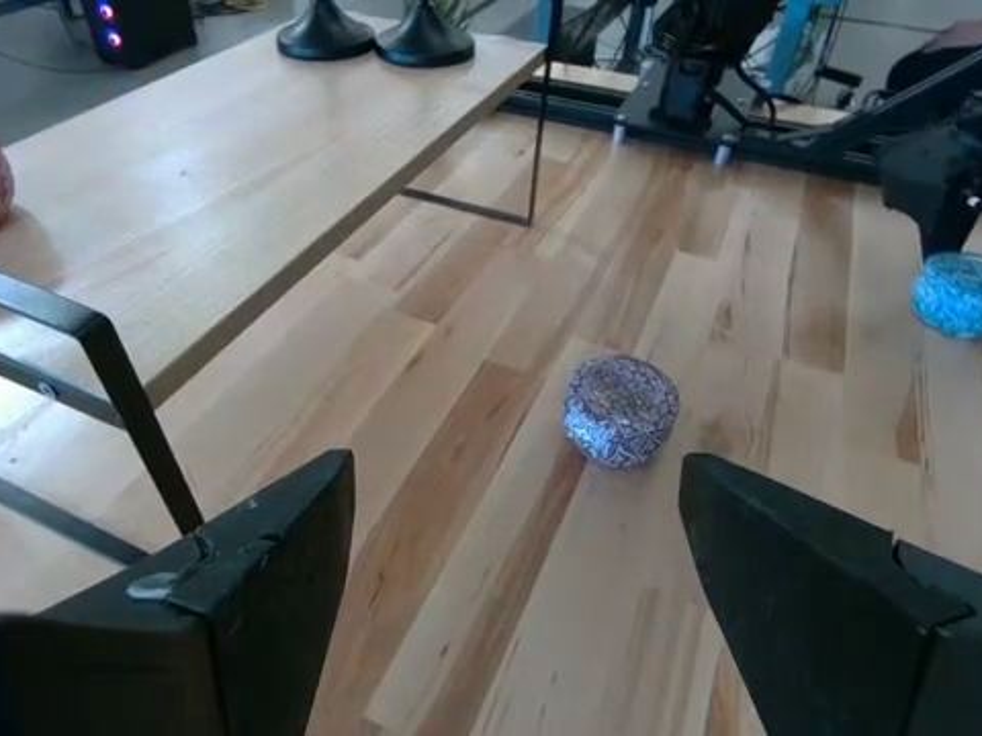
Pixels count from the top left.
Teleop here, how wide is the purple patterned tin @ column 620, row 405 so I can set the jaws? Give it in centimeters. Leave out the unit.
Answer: 6.1
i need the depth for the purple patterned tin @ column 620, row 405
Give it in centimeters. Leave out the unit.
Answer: 36.3
